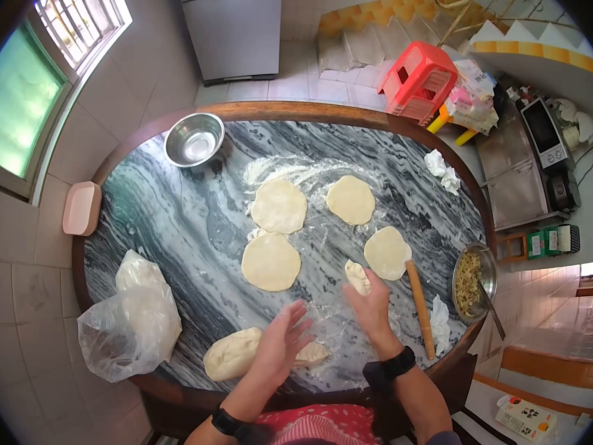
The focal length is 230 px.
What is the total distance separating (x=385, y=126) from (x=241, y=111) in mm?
408

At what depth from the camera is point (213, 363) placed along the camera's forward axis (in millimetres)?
376

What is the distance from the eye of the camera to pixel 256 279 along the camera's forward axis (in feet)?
1.517

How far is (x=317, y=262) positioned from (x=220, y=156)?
33.9cm

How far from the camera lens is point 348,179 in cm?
53.2

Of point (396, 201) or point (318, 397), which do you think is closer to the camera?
point (318, 397)

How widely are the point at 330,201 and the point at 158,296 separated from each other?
0.429 meters

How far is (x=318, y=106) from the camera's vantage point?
58.0 cm

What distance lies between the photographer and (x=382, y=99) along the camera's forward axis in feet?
5.496

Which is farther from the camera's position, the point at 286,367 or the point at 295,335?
the point at 295,335

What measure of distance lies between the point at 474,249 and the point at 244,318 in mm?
636

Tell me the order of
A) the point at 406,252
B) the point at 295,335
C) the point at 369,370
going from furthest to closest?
the point at 406,252, the point at 295,335, the point at 369,370

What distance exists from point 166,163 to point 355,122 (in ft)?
1.701

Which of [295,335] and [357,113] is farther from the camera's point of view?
[357,113]

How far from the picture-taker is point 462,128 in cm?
139.8

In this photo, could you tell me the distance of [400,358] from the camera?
0.987 ft

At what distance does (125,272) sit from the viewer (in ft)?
1.297

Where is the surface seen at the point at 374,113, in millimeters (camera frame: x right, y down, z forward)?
(229, -327, 597)

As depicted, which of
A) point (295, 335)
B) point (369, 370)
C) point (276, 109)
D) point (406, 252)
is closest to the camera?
point (369, 370)

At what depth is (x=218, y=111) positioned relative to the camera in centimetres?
55.3

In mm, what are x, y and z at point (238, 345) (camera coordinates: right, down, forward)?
(-113, 238, 387)

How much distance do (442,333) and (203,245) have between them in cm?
63.8

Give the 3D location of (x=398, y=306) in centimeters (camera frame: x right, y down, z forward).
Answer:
(24.5, 19.9, 48.1)
